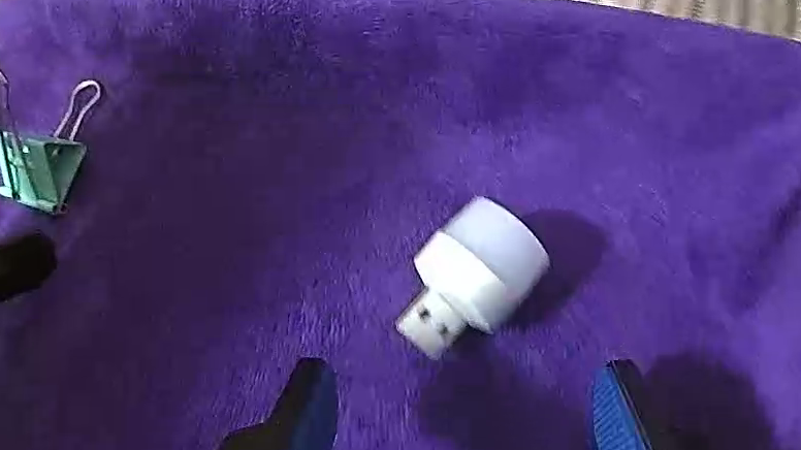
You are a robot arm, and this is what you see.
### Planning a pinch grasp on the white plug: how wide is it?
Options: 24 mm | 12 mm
24 mm

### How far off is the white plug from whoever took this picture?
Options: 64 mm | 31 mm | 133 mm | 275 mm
133 mm

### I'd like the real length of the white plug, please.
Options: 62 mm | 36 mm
36 mm

